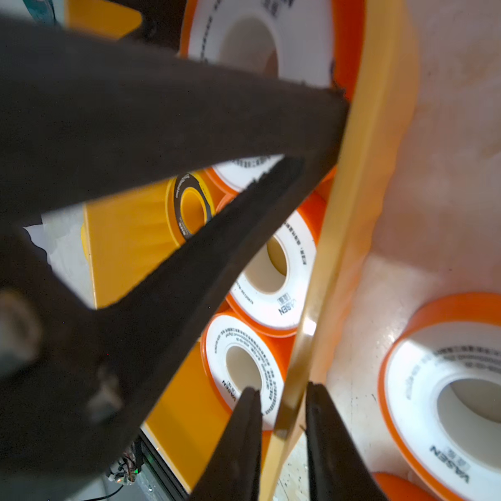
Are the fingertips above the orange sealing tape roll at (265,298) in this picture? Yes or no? No.
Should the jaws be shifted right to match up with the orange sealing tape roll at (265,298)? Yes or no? No.
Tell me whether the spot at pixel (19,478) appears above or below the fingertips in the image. Below.
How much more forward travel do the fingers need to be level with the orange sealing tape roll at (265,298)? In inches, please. 2.2 inches.
